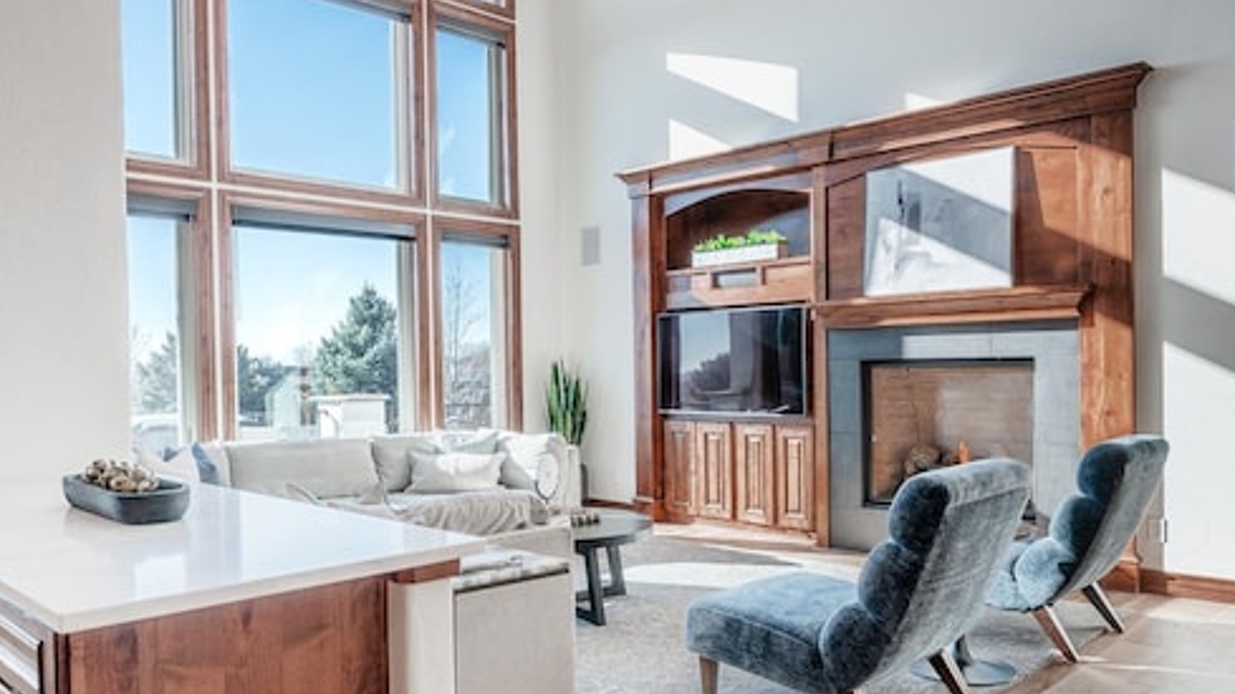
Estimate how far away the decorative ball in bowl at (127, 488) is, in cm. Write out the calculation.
Opposite edges: (62, 477), (187, 509)
Real size ≈ 29.7 cm
Size in the image = √((187 − 62)² + (509 − 477)²) = 129 px
Focal length ≈ 950 px
Distance from the camera = focal length × real size / size in the image = 950 × 29.7 / 129 = 218.7 cm
